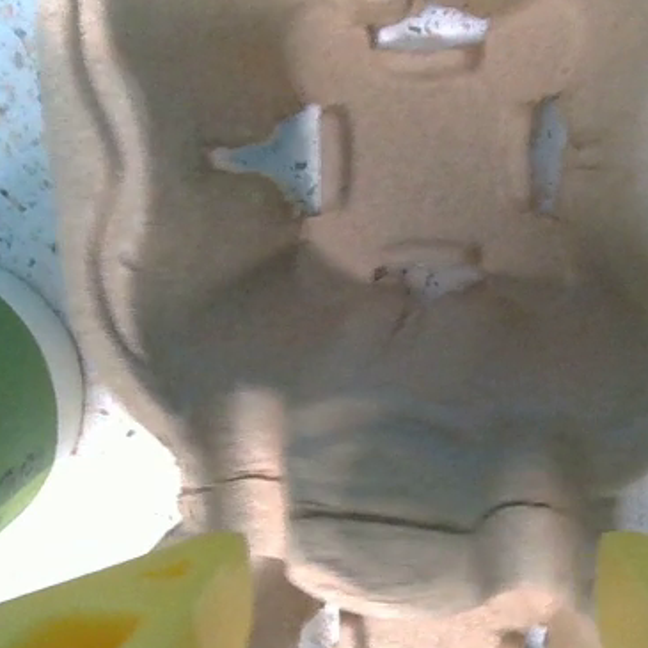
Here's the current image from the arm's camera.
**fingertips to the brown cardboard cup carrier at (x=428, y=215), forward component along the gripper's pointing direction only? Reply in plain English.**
The brown cardboard cup carrier is 6.4 centimeters ahead.

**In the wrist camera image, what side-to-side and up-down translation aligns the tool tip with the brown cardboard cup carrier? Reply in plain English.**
It needs 0.1 centimeters to the right and 2.8 centimeters up.

